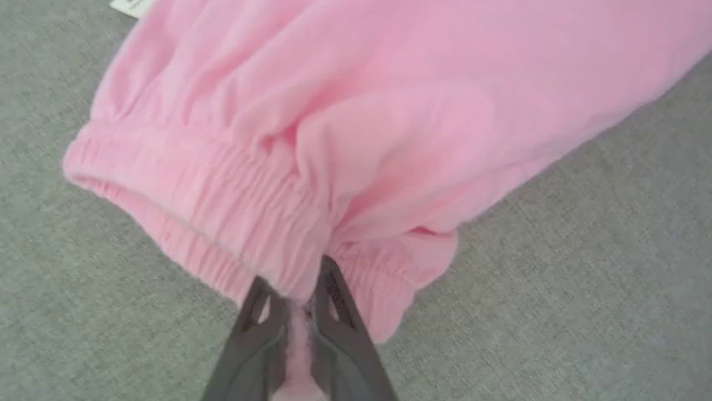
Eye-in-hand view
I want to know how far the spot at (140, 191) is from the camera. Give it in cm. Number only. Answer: 10.3
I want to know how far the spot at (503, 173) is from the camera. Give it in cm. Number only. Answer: 13.7
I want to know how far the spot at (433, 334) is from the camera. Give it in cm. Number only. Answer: 14.6
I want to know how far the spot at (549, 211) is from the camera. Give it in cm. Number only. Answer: 16.5
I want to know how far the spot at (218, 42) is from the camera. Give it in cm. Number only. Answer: 12.0
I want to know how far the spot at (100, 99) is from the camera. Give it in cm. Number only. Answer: 11.6
